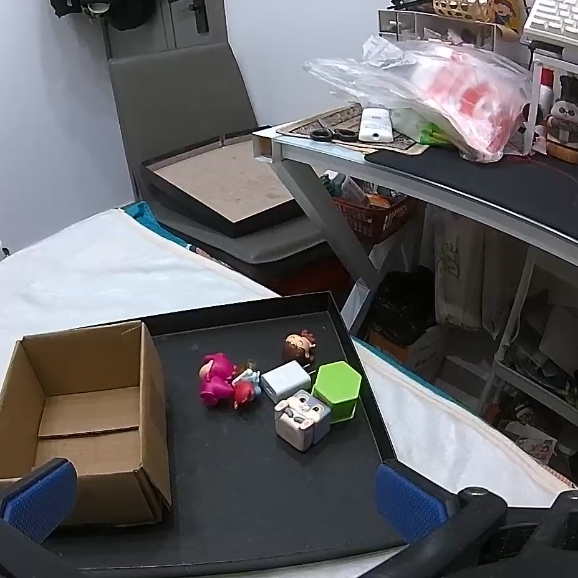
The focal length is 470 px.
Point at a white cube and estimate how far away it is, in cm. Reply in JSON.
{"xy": [286, 380], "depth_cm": 54.1}
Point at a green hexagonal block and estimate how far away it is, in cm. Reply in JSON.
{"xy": [337, 390], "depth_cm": 48.0}
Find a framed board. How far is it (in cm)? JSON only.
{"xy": [224, 189], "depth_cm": 102.1}
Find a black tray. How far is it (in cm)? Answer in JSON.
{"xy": [274, 525], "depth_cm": 43.1}
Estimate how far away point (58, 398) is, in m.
0.567
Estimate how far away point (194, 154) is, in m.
1.121
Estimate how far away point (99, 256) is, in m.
0.878
